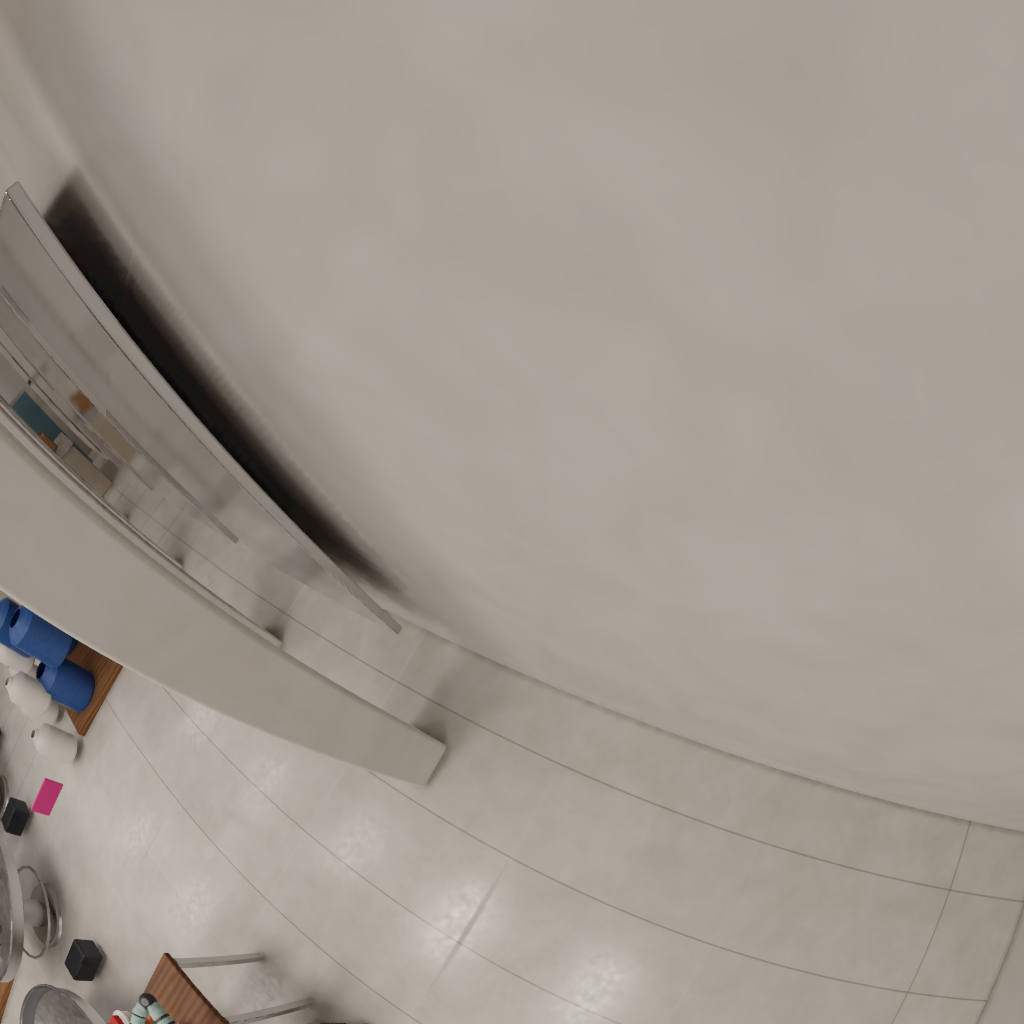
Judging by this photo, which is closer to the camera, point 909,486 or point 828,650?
point 909,486

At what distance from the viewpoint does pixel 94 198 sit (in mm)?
932

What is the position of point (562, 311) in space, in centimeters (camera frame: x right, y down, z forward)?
(7.0, -27.8, 68.7)

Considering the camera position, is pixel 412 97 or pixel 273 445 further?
pixel 273 445

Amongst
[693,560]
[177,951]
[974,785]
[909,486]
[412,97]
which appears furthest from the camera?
[177,951]

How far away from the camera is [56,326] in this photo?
139.8 cm

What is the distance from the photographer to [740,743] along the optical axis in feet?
7.06

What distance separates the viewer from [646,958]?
188.4cm

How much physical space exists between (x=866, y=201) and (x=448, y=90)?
46.4 centimetres

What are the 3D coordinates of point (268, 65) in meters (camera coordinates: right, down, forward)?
(-0.343, -0.628, 0.486)

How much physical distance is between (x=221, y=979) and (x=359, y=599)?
3.02 metres

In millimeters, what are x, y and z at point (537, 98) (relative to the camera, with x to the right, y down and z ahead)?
(27, -439, 433)

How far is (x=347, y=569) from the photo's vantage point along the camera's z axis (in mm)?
3026

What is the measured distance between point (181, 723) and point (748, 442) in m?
4.45

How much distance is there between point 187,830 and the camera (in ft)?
9.33

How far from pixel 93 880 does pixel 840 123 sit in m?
5.77

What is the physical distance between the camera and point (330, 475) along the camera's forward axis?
1.75m

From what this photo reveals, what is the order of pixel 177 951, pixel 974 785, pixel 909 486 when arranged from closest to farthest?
1. pixel 909 486
2. pixel 974 785
3. pixel 177 951

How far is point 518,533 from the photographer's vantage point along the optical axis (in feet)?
4.51

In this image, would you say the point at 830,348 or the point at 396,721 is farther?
the point at 396,721

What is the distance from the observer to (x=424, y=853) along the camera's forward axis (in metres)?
2.50

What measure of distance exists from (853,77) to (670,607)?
1209 millimetres

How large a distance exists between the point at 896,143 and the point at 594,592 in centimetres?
129.5
